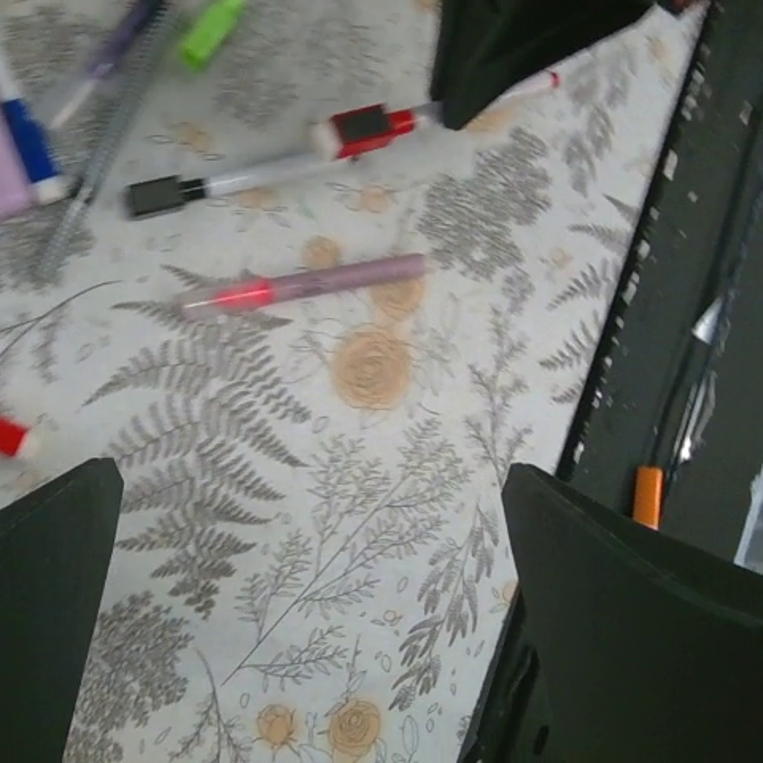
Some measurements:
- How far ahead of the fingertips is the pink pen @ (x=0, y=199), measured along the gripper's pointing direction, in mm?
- 145 millimeters from the fingertips.
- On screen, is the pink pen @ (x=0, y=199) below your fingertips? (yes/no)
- No.
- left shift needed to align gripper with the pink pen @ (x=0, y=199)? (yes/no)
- Yes.
